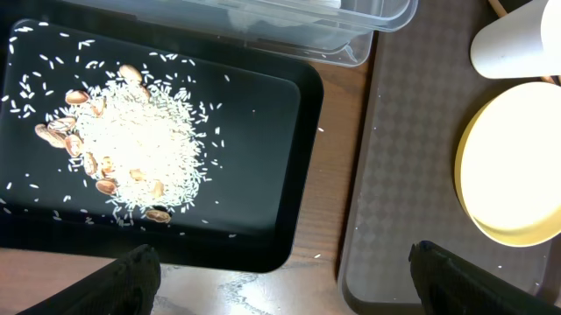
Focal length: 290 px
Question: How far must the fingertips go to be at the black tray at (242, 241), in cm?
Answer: That's about 20 centimetres.

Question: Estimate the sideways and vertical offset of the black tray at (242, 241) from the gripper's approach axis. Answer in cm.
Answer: Move 4 centimetres left and 13 centimetres down.

